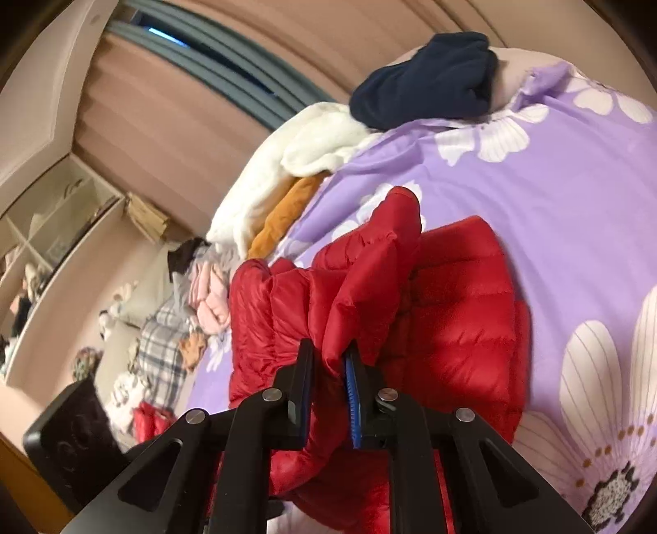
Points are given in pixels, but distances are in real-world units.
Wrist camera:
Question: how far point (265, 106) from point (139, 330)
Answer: 149.9 centimeters

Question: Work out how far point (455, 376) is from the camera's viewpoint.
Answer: 11.9 centimeters

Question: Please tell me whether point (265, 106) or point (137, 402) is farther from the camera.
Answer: point (265, 106)

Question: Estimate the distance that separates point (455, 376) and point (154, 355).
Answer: 127.6 centimeters

